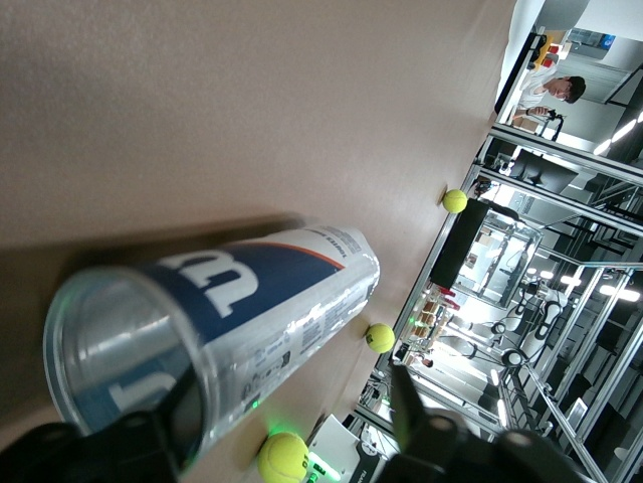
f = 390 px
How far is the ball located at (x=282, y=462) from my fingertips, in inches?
15
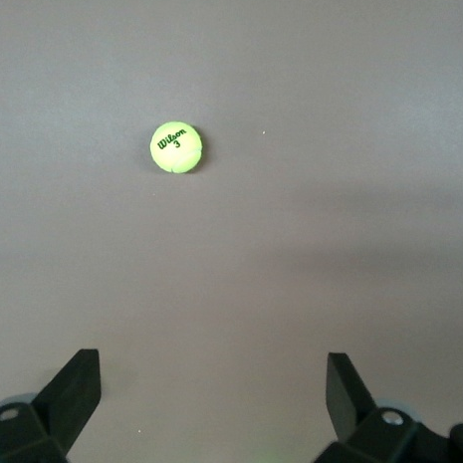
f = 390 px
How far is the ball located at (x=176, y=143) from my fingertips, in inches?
15
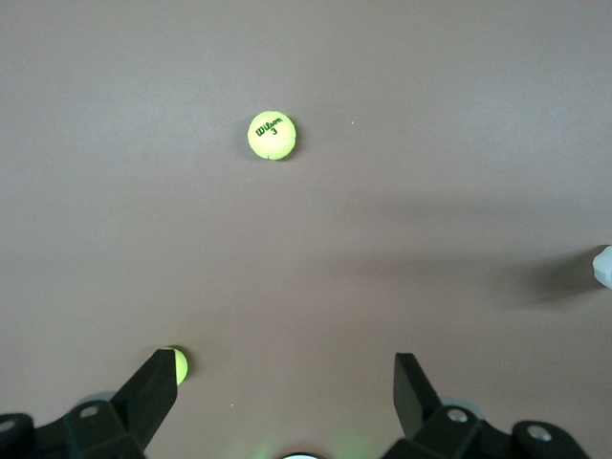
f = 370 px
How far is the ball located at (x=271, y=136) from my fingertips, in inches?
16
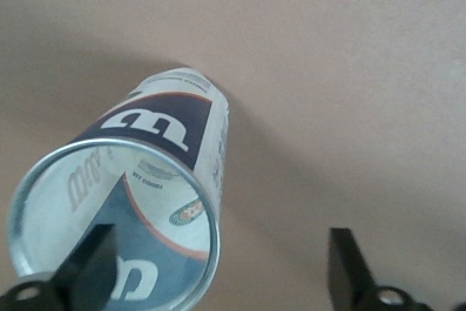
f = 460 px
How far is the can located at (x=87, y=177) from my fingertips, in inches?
3
